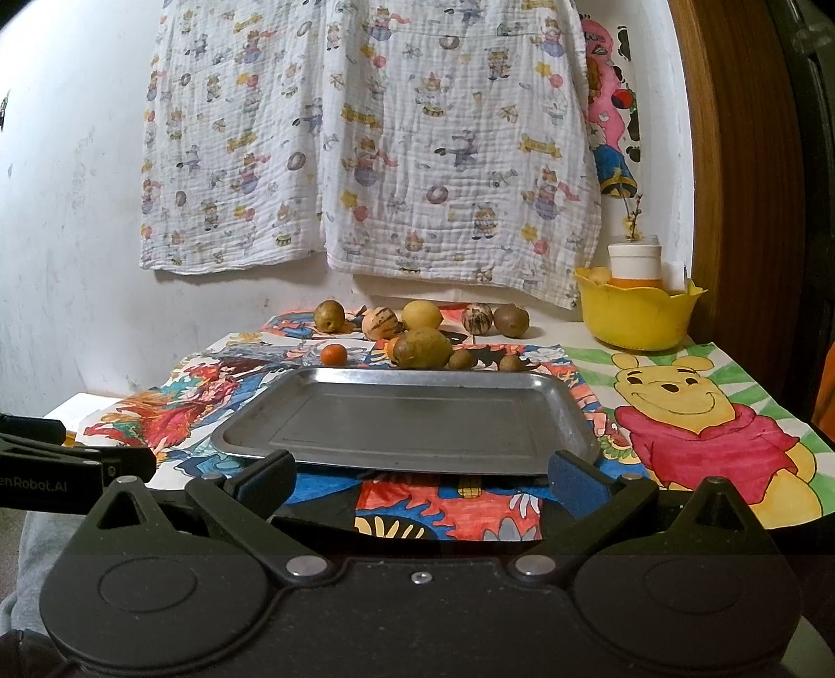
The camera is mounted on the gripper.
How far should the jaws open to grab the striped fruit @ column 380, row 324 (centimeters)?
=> 5.4 cm, roughly.
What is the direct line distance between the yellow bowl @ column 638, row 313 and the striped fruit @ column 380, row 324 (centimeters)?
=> My estimate is 36.2 cm.
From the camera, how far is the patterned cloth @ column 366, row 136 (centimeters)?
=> That's 57.4 cm.
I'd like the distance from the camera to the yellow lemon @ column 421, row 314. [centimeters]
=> 59.2 cm.
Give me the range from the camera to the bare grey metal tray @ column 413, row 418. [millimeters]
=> Close to 360 mm.
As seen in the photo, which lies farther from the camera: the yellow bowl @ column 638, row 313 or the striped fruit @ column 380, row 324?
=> The more distant is the striped fruit.
